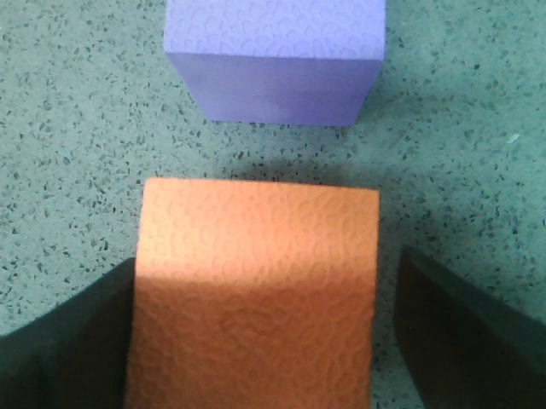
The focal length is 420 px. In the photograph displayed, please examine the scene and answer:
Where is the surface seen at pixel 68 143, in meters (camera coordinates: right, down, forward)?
(-0.086, -0.018, 0.176)

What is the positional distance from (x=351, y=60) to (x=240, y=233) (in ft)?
0.18

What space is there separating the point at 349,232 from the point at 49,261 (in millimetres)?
127

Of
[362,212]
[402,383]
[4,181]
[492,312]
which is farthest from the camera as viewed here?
[4,181]

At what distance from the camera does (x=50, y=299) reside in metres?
0.17

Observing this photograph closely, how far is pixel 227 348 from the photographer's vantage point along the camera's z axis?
0.326 feet

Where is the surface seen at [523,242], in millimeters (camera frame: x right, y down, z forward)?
(95, 22, 161)

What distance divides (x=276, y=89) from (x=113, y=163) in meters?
0.08

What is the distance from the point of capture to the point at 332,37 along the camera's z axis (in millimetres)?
114

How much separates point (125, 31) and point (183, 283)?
0.13m

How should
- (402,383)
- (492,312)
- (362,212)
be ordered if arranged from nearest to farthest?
(492,312)
(362,212)
(402,383)

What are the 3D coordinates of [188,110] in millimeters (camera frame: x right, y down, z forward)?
(-36, -32, 176)

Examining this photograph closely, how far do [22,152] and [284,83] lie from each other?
119 millimetres

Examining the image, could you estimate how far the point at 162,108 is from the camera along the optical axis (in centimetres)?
17.7

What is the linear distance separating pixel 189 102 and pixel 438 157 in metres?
0.10

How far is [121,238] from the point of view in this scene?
0.17 meters

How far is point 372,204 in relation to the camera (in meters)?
0.10

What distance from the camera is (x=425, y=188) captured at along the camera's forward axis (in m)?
0.17

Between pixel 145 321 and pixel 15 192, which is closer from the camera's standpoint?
pixel 145 321

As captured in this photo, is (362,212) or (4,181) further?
(4,181)

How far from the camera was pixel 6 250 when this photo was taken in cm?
17.0

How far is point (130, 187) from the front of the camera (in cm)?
17.2

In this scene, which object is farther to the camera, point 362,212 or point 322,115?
point 322,115
